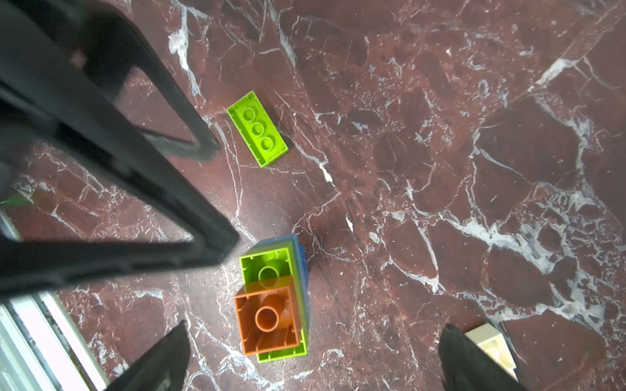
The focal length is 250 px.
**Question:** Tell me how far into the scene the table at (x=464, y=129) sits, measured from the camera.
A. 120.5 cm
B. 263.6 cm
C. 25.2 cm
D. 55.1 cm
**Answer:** C

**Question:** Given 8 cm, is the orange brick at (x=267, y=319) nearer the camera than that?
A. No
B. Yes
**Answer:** A

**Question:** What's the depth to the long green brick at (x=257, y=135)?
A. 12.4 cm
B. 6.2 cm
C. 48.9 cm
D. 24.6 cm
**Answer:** D

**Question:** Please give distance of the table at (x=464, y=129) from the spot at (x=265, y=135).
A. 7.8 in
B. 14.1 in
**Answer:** A

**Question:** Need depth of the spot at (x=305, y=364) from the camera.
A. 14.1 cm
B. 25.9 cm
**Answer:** B

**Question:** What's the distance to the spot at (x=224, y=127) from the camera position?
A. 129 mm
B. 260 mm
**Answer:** B

